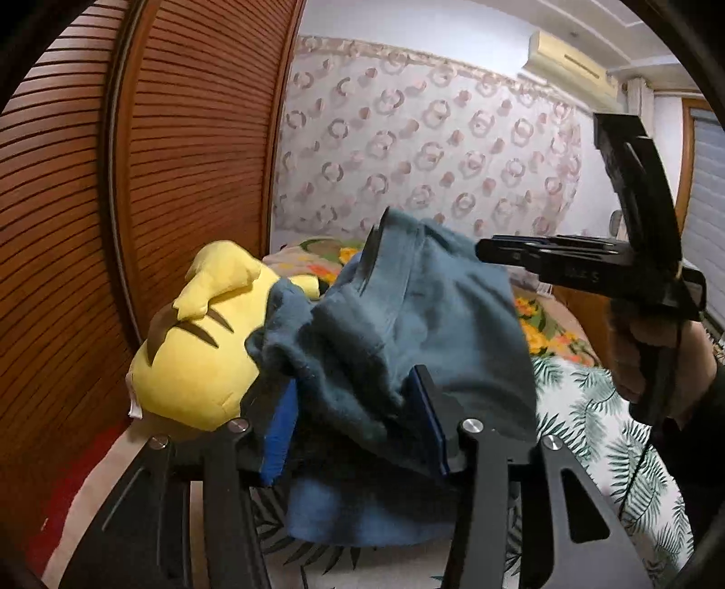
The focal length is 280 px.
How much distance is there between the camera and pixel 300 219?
6.805 ft

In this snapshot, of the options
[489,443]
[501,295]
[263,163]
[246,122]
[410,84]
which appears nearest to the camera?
[489,443]

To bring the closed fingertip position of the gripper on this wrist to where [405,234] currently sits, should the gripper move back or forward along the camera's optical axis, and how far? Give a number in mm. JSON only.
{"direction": "forward", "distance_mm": 98}

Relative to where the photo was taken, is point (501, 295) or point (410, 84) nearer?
point (501, 295)

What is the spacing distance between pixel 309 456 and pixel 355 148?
200.1cm

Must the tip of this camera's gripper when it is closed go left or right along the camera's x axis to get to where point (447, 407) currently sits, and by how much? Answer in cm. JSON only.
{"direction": "right", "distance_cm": 3.1}

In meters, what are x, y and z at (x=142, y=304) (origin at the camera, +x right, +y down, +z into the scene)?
(-0.489, 0.001, 0.509)

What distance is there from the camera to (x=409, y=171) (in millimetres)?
1786

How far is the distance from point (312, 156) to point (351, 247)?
983 mm

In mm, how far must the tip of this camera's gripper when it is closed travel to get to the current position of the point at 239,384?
306

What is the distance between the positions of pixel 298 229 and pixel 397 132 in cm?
104.5

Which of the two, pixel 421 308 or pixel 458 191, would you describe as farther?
pixel 458 191

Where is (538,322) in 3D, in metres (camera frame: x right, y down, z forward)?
(0.808, 0.082, 1.050)

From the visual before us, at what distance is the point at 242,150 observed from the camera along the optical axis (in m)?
0.77

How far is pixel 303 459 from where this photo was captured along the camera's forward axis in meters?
0.12

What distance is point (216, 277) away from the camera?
45.1 cm

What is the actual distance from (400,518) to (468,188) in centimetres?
207.4

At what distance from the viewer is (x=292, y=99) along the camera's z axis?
5.225 feet

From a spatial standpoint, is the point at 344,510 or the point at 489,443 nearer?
the point at 489,443

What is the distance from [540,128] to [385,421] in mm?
2306

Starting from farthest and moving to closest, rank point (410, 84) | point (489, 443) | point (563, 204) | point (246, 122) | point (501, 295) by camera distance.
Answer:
point (563, 204) > point (410, 84) > point (246, 122) > point (501, 295) > point (489, 443)

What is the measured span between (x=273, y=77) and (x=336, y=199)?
48.29 inches

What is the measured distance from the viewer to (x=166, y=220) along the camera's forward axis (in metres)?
0.53

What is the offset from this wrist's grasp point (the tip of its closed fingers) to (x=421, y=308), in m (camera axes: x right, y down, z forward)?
(0.041, -0.032, 0.042)

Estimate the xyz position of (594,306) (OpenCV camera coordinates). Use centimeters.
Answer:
(163.3, 1.8, 140.3)

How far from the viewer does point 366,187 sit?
1.88 meters

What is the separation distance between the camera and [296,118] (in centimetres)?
166.6
